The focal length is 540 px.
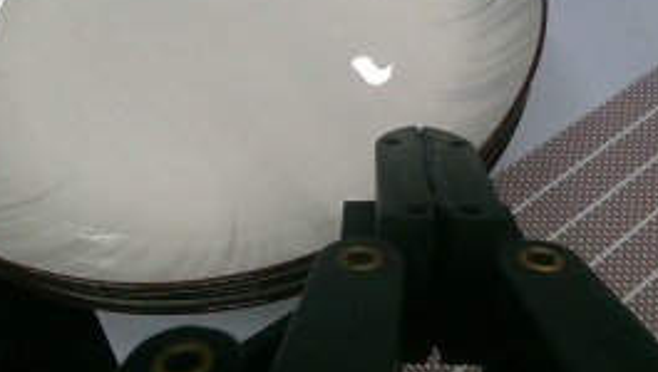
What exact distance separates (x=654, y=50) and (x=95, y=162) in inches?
7.64

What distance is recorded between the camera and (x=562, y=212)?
0.513ft

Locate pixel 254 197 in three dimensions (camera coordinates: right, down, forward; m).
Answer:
(-0.022, 0.003, 0.165)

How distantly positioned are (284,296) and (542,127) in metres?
0.100

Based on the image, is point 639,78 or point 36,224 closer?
point 36,224

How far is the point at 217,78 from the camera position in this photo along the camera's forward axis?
18.3 centimetres

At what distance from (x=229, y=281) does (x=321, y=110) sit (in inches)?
2.96

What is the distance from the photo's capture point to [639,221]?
0.502 feet

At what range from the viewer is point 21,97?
0.183m

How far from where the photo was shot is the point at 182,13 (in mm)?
195

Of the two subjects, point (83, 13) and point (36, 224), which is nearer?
point (36, 224)

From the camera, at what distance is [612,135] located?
0.550 ft

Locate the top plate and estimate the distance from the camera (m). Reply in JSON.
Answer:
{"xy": [172, 75], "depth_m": 0.185}

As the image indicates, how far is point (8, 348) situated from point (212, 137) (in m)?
0.125

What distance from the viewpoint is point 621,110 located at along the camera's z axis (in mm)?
172

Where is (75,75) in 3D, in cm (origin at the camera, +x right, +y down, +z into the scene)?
(-8.5, -3.7, 18.8)

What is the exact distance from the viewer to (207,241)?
0.156 metres
